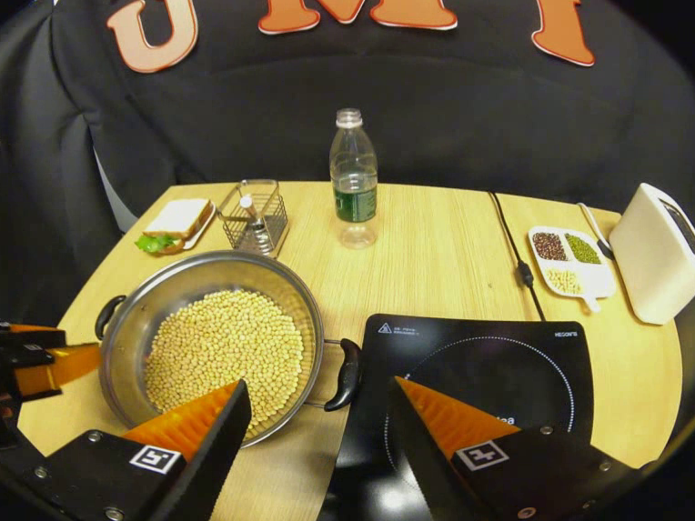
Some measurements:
How far off is the cooktop at (478,380) from whoever took this picture?
26.2 cm.
The bottle at (354,178) and the bench at (432,262): which of them is farther from the lens?
The bench.
Depth check: which is nearer the camera, the spot at pixel (155,299) or the spot at pixel (464,408)?
The spot at pixel (464,408).
Find the depth of the spot at pixel (500,199).
50.9 cm.
Estimate the distance between the camera and the spot at pixel (89,336).
32.8 cm.
